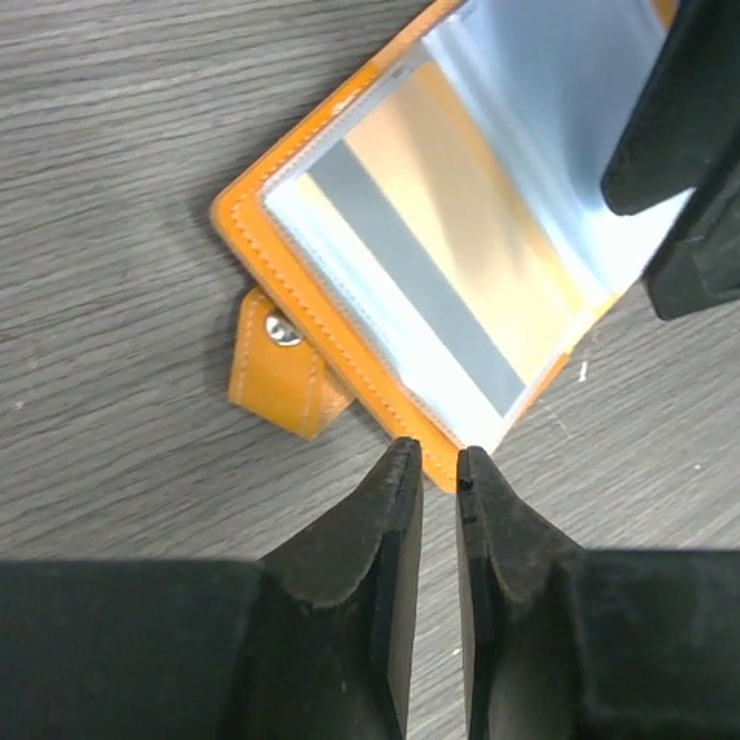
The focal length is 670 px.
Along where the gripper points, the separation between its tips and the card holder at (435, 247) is 2.1 in.
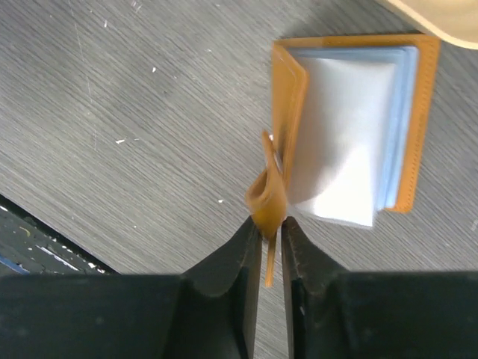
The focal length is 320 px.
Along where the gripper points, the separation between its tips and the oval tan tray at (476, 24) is 2.7 in.
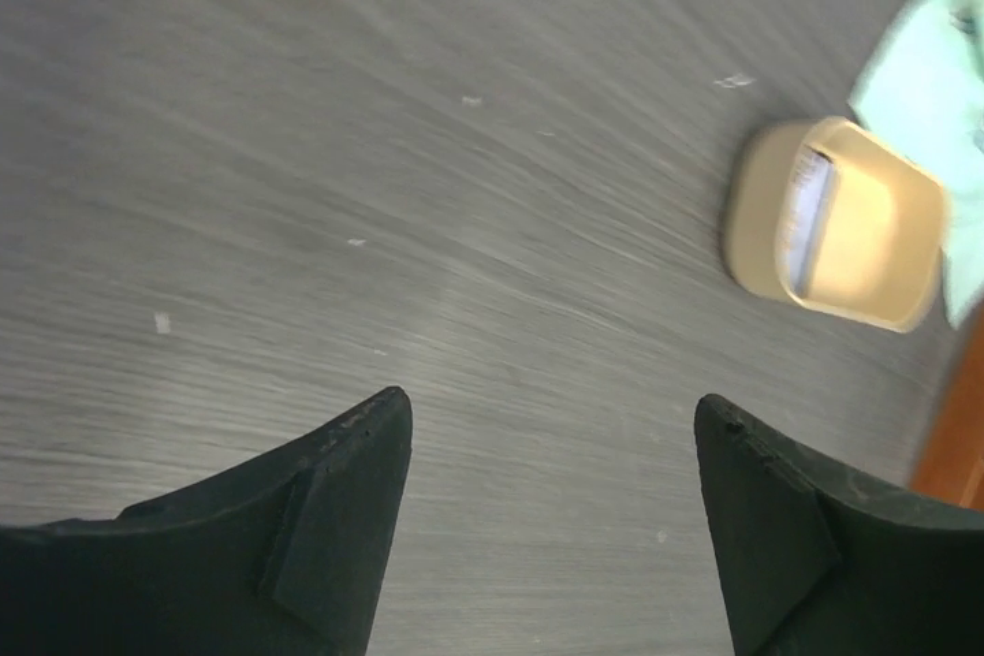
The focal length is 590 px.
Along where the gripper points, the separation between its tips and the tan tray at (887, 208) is 10.2 in.
